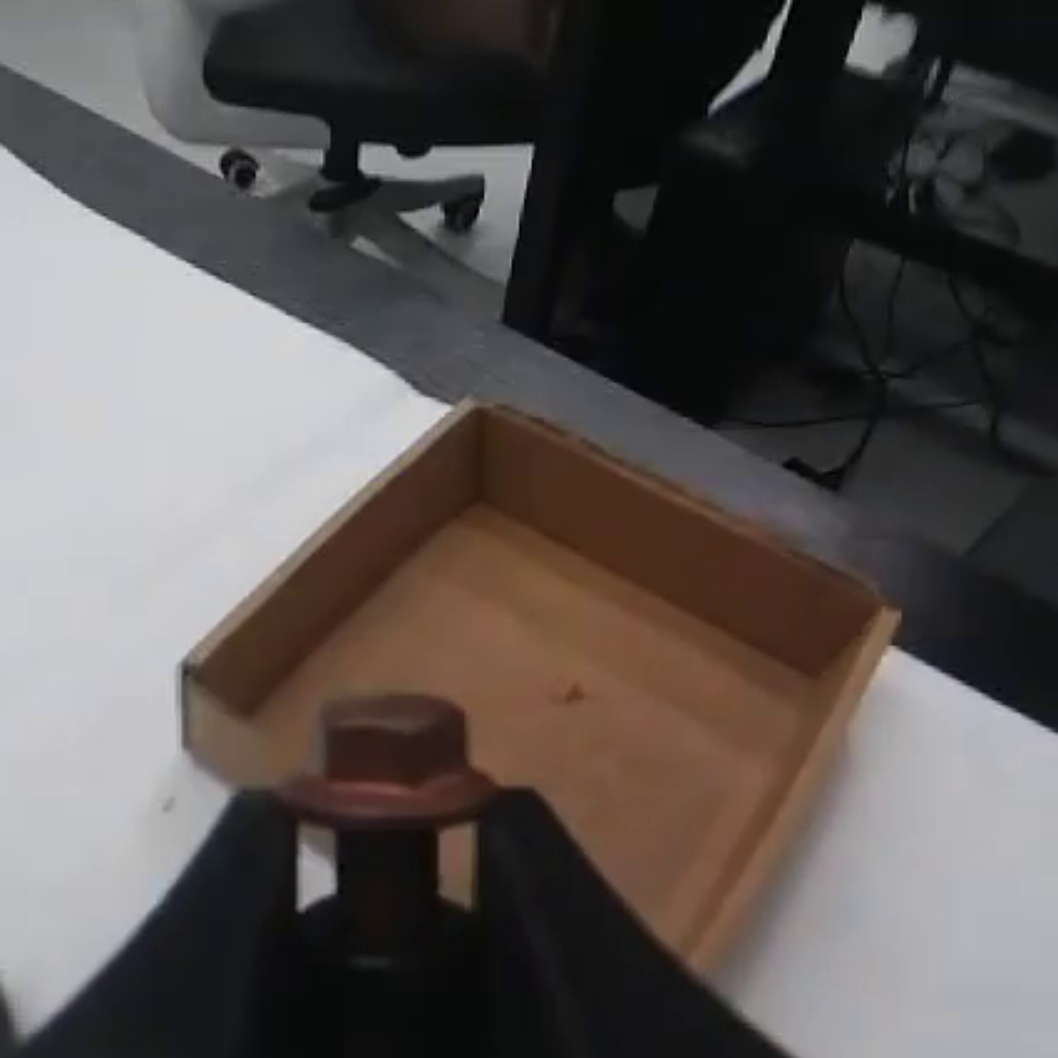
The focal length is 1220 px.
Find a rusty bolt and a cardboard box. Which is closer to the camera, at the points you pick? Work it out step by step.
Rusty bolt: pixel (393, 751), depth ~ 10.9 cm
Cardboard box: pixel (659, 669), depth ~ 39.5 cm
Compare the depths: 10.9 < 39.5
Answer: rusty bolt
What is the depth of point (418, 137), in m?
1.447
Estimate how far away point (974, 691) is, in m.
0.407
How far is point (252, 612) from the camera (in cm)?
34.5
